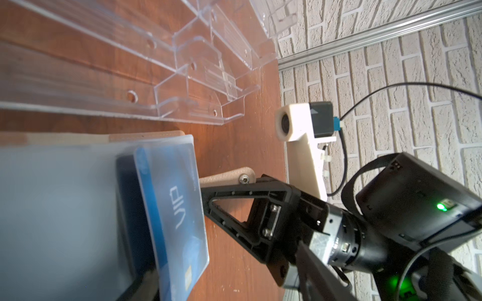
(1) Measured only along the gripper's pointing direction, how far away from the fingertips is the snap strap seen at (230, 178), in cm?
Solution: 6.7 centimetres
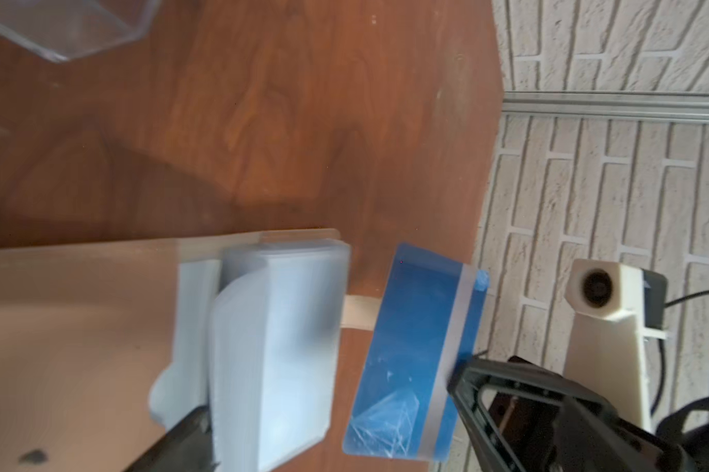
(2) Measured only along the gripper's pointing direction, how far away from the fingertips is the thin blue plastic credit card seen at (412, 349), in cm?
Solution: 6.1 centimetres
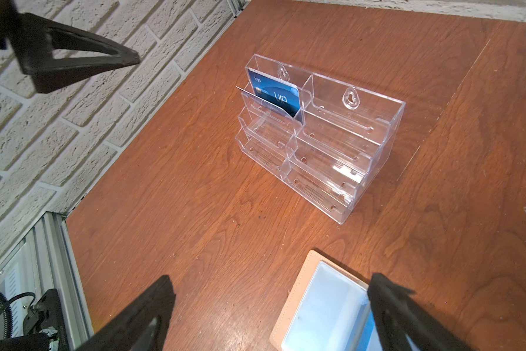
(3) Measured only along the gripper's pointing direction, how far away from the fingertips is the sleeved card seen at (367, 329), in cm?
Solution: 4.2 centimetres
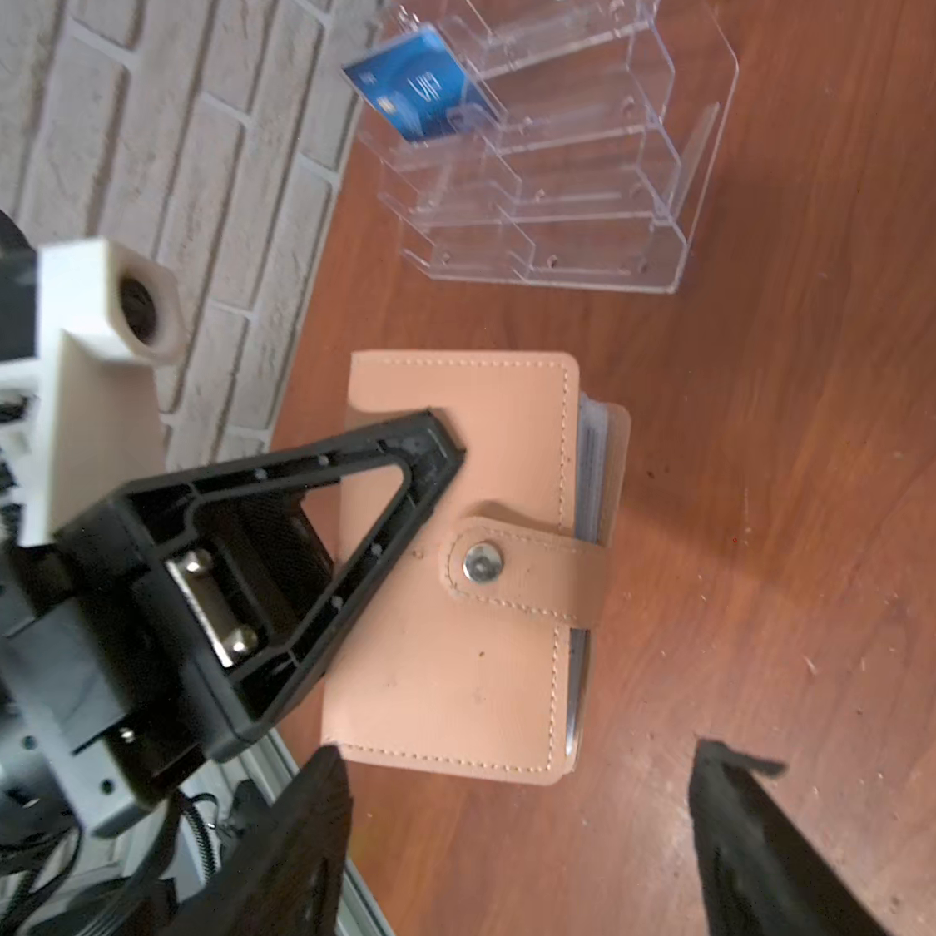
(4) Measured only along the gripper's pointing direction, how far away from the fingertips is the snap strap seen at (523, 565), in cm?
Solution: 5.9 centimetres
